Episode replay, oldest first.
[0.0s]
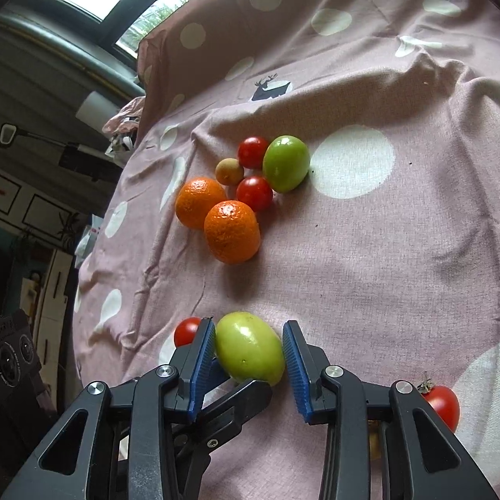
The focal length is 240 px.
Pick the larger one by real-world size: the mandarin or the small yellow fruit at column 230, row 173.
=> The mandarin
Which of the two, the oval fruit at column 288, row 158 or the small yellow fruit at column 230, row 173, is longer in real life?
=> The oval fruit
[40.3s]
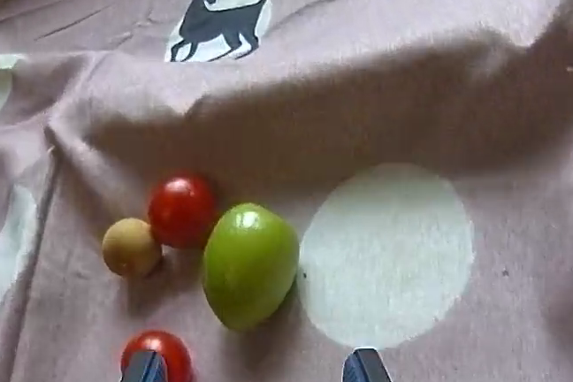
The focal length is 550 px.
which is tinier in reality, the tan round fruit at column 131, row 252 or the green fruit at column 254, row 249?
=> The tan round fruit
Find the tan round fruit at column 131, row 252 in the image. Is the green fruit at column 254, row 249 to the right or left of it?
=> Right
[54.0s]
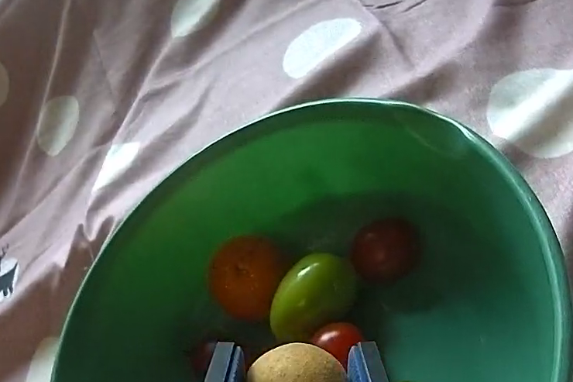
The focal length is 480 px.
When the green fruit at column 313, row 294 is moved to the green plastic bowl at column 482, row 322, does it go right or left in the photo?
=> Right
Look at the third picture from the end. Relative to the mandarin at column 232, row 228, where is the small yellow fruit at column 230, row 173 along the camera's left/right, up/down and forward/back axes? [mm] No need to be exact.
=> 6 millimeters to the left, 58 millimeters up, 54 millimeters forward
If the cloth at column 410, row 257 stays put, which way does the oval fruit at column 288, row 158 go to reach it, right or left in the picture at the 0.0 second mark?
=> Right
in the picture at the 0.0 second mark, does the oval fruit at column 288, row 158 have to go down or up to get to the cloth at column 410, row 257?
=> Down
